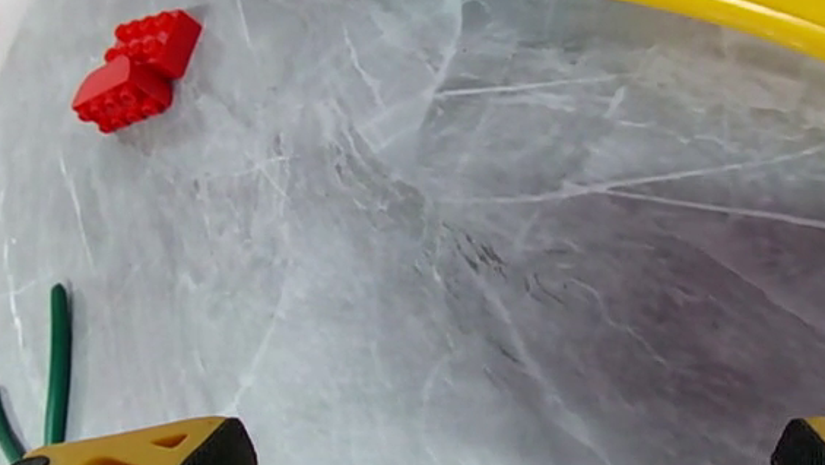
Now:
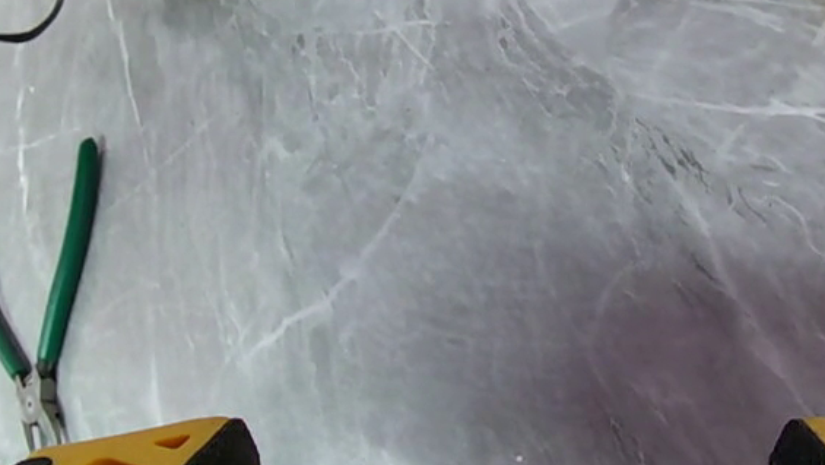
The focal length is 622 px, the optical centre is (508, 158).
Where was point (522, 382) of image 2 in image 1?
[374, 462]
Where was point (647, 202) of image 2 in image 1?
[455, 298]
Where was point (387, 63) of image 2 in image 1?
[256, 199]
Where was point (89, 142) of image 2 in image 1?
[59, 285]
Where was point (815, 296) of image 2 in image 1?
[616, 368]
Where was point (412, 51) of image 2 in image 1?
[273, 186]
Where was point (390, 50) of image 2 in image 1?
[258, 186]
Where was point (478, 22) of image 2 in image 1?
[319, 152]
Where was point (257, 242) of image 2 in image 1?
[183, 360]
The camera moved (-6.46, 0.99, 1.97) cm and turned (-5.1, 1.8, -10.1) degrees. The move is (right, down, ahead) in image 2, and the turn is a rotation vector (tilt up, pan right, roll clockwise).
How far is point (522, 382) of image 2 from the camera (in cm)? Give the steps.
Same point in image 1: (374, 462)
Lens distortion: too large to triangulate
Estimated depth ≈ 15.6 cm
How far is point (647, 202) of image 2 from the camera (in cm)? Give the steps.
Same point in image 1: (455, 298)
Lens distortion: small
With the camera's turn undone = (455, 298) rotated by (5.1, -1.8, 10.1) degrees = (418, 229)
Disparity in x = 418 - 647 = -229 px
Pixels from centre = 418 - 508 = -90 px
Depth = (focal length × move right - pixels from centre × move ahead) / disparity = (622 × (-6.46) - (-90) × 1.97) / (-229) = (-4018.12 - (-177.3)) / (-229) = -3840.82 / (-229) = 16.8 cm
